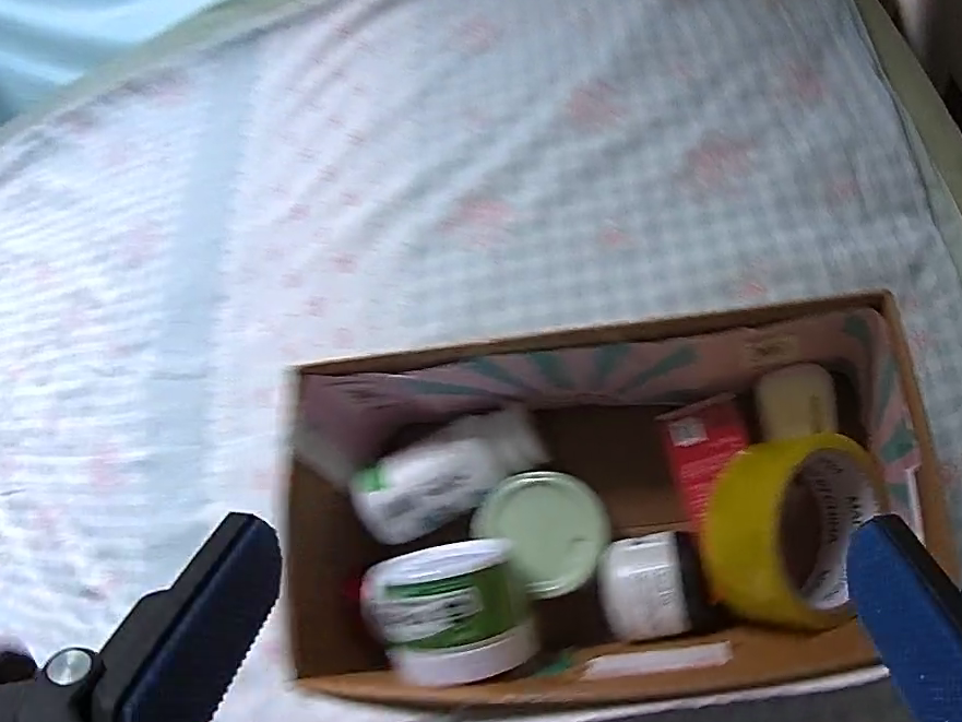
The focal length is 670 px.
Toward the yellow tape roll: must the pale green lid shift left or right in the frame?
A. right
B. left

A

Which vertical direction in the image is the white bottle from the small white jar? Select up or down.
A. down
B. up

B

To end up at the red carton at <700, 444>, should the white bottle be nudged left or right?
A. left
B. right

B

Is the 3 cm finger gap wide enough to fit the white bottle?
A. Yes
B. No

B

